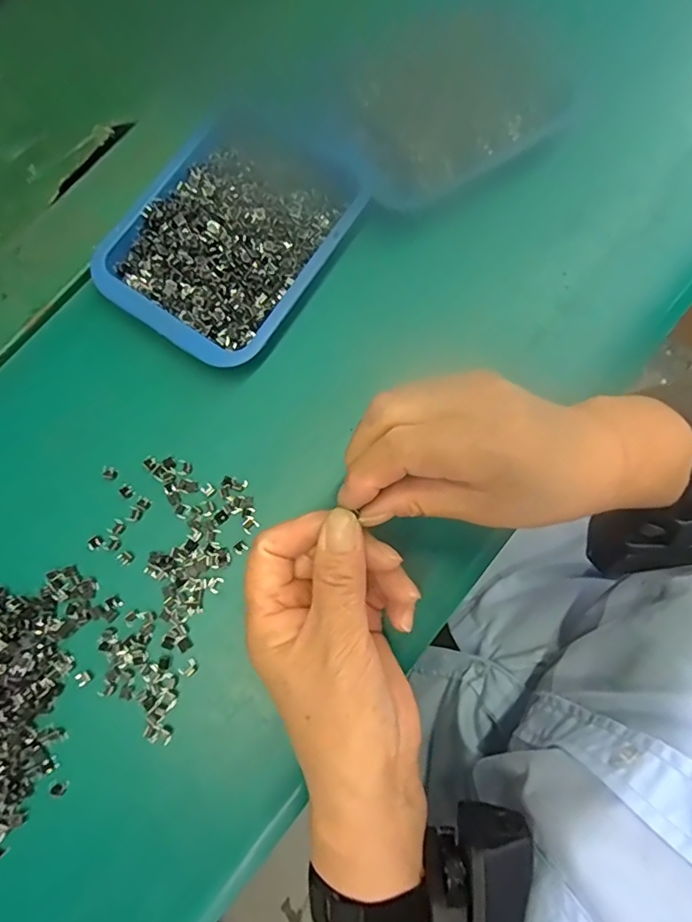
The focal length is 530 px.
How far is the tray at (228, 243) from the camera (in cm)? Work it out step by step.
Opposite edges: (294, 139), (154, 331)
Real size ≈ 14.8 cm
Apparent size = √((294 − 154)² + (331 − 139)²) = 238 px
Depth = focal length × real size ÷ apparent size = 530 × 14.8 ÷ 238 = 33.0 cm
